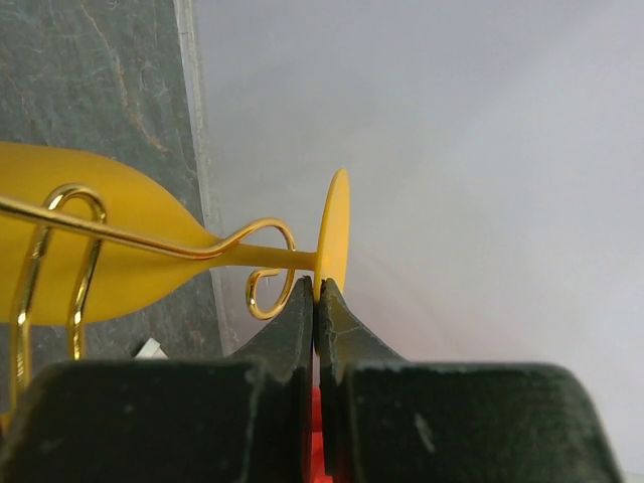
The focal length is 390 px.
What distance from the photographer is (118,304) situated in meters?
0.162

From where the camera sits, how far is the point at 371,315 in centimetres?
53.3

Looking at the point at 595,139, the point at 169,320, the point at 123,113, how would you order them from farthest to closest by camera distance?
the point at 169,320
the point at 123,113
the point at 595,139

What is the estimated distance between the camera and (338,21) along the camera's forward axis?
489 millimetres

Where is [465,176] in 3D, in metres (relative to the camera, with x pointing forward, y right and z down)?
(0.466, 0.171, -0.079)

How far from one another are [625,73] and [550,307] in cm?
25.9

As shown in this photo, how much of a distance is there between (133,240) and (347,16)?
45.4cm

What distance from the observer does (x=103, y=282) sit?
0.152 meters

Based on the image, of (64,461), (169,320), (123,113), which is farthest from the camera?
(169,320)

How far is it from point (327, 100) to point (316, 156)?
0.240ft

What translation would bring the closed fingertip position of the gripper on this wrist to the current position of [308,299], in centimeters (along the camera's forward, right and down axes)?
(-3.3, -0.2, 0.0)

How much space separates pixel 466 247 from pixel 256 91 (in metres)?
0.347

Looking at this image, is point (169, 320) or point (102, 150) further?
point (169, 320)

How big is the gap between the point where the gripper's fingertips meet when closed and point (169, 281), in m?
0.062

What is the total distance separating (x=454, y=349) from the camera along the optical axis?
50.5 cm

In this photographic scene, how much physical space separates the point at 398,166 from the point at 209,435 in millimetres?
484

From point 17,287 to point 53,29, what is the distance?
357 mm

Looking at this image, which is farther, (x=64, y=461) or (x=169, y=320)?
(x=169, y=320)

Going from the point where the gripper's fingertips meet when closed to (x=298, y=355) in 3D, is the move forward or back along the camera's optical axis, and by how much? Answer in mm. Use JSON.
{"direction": "back", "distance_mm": 73}

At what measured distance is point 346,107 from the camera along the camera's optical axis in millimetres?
501

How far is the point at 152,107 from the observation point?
1.637 ft

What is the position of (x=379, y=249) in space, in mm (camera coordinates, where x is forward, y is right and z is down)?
(514, 76, 8)

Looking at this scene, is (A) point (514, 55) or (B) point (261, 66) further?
(B) point (261, 66)

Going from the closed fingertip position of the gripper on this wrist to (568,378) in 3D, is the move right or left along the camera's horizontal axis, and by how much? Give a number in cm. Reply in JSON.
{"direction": "right", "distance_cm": 2.3}

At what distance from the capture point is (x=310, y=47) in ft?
1.659

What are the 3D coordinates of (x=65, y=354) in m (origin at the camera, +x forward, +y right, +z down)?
(0.384, -0.252, 0.110)

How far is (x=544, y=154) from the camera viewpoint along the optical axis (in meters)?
0.434
